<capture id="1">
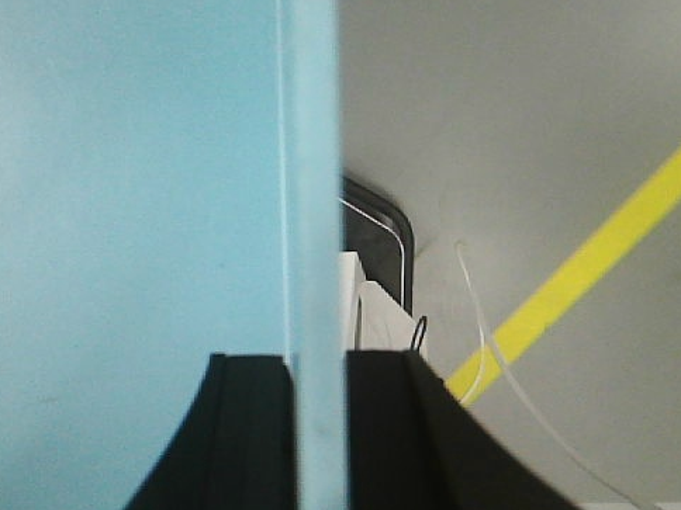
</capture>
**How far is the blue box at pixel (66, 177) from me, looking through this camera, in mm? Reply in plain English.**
The z-distance from the camera to the blue box at pixel (66, 177) is 179 mm.

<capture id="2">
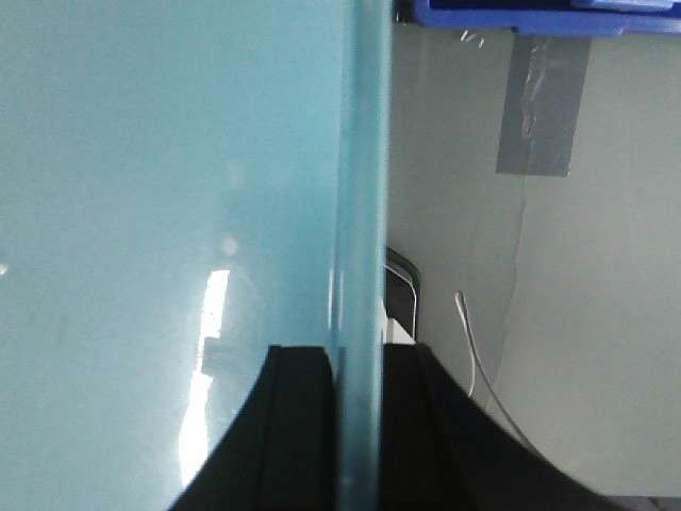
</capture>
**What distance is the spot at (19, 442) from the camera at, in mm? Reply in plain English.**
The distance from the camera to the spot at (19, 442) is 172 mm.

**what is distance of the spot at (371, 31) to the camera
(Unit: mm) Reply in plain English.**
The scene depth at the spot at (371, 31) is 150 mm.

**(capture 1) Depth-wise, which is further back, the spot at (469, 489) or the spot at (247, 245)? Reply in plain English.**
Measured from the camera, the farther of the spot at (469, 489) and the spot at (247, 245) is the spot at (247, 245).

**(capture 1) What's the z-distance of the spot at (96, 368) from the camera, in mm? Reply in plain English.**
The image puts the spot at (96, 368) at a depth of 189 mm.

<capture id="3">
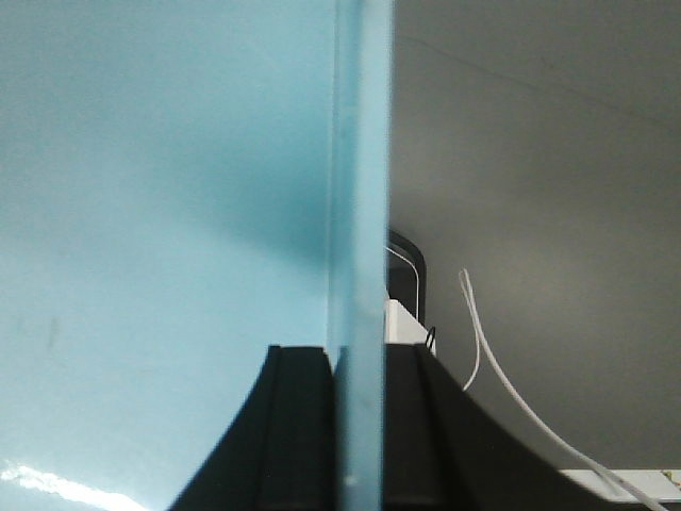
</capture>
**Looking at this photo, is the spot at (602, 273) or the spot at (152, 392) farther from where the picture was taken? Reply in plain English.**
When the spot at (602, 273) and the spot at (152, 392) are compared by camera distance, the farther is the spot at (602, 273).

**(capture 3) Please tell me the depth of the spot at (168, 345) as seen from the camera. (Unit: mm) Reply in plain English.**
Looking through the camera, the spot at (168, 345) is about 181 mm away.

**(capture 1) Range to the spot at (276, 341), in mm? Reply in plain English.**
From where the picture was taken, the spot at (276, 341) is about 207 mm away.

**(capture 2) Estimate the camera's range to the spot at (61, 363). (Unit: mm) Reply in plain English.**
The image puts the spot at (61, 363) at a depth of 169 mm.

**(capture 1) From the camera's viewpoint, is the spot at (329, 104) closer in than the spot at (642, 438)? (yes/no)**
Yes.

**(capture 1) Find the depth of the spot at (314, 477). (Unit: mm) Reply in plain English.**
From where the picture was taken, the spot at (314, 477) is about 98 mm away.

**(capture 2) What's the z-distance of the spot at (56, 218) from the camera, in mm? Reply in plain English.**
The range from the camera to the spot at (56, 218) is 165 mm.

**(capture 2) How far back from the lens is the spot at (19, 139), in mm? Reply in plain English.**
The camera is separated from the spot at (19, 139) by 163 mm.

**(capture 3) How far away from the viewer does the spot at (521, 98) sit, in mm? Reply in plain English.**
The spot at (521, 98) sits 1001 mm from the camera.

